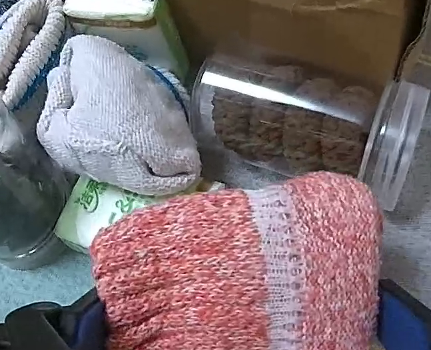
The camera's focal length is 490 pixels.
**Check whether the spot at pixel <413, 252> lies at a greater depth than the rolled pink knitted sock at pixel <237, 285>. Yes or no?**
yes

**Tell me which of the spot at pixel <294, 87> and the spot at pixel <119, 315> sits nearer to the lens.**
the spot at pixel <119, 315>

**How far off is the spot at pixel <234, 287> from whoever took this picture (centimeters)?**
11.5 cm

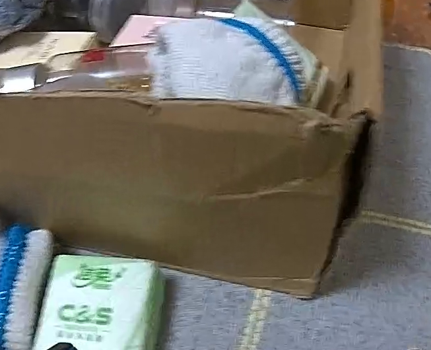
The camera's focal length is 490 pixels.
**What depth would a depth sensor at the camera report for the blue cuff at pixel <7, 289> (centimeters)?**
17.9 cm

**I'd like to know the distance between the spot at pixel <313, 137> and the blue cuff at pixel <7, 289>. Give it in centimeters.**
13.2 cm

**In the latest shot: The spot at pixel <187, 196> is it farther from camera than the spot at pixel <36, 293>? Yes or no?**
no

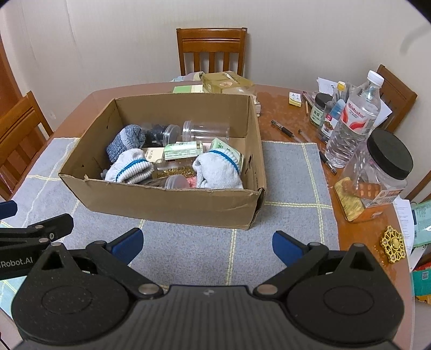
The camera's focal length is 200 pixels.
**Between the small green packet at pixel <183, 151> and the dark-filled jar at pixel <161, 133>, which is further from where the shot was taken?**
the dark-filled jar

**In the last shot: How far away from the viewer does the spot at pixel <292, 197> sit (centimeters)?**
32.7 cm

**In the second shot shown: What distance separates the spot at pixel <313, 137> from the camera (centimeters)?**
12.7 cm

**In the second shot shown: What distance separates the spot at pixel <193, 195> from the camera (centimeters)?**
15.7 cm

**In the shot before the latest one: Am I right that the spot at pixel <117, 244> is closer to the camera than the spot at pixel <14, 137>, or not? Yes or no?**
no

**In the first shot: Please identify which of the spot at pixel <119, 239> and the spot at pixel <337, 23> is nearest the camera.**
the spot at pixel <119, 239>

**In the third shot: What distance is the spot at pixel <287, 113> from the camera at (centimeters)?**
49.5 cm

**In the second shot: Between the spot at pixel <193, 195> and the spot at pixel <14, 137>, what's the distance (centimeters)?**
6.4 cm

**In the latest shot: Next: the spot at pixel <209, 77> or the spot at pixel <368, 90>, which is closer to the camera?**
the spot at pixel <368, 90>

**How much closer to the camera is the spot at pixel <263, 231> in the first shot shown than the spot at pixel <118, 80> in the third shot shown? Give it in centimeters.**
103.3 cm

